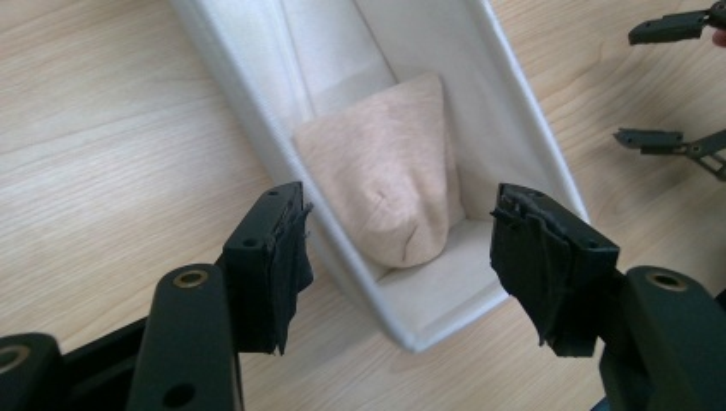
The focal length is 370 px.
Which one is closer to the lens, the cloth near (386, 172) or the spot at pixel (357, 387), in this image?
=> The cloth near (386, 172)
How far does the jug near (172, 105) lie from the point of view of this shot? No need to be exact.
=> I don't see the jug anywhere in the frame.
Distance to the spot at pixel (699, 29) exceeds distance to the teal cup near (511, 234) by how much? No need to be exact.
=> This image doesn't seem to have a teal cup in it.
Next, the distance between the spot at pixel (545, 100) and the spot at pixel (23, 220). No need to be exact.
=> 14 in
